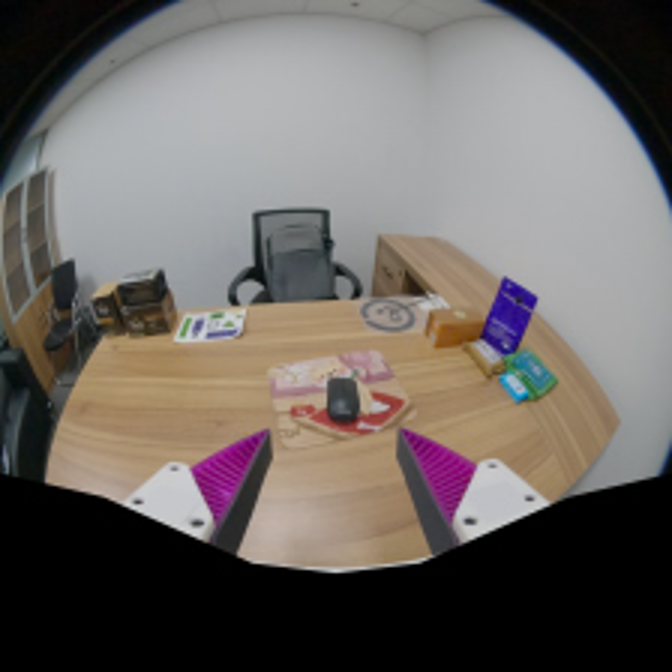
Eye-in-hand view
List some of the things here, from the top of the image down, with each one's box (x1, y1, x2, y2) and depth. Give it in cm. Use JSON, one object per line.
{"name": "black office chair", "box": [228, 207, 363, 306], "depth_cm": 128.1}
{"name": "grey backpack", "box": [267, 222, 336, 303], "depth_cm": 125.7}
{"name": "blue snack pouch", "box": [480, 276, 537, 357], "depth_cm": 58.4}
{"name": "brown cardboard box", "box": [120, 291, 177, 336], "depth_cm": 57.4}
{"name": "brown cardboard box", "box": [426, 306, 486, 348], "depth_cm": 60.5}
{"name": "brown snack package", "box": [462, 339, 507, 378], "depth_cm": 58.8}
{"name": "green packet", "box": [504, 351, 558, 399], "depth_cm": 54.4}
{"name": "blue snack pouch", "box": [498, 372, 528, 402], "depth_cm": 49.5}
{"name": "black computer mouse", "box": [327, 378, 360, 423], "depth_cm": 45.1}

